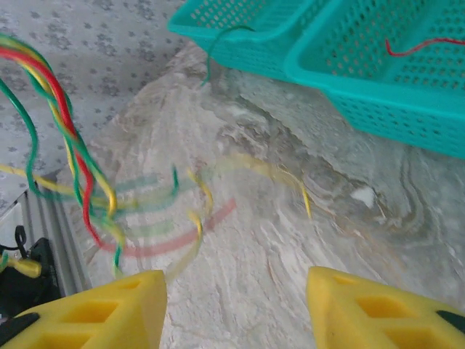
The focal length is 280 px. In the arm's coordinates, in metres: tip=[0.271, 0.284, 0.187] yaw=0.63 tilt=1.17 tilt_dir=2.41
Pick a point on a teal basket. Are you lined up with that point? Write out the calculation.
Teal basket: pixel (407, 99)
Going straight down, the gripper lands at: (339, 347)
Error right in the image ~ 0.091 m
Error up in the image ~ 0.112 m
Image right, in the arm's axes = (cos(yaw), sin(yaw)) = (cos(0.63), sin(0.63)) = (0.808, 0.589)
Image up, in the arm's axes = (-sin(yaw), cos(yaw)) = (-0.589, 0.808)
Move = error right * image right + error up * image up = 0.091 * (0.808, 0.589) + 0.112 * (-0.589, 0.808) = (0.008, 0.144) m
New position = tip + move = (0.271, 0.284) + (0.008, 0.144) = (0.279, 0.428) m
Distance to move = sqrt(0.008**2 + 0.144**2) = 0.144 m
Lined up (within 0.02 m)? 0.144 >= 0.02, so no
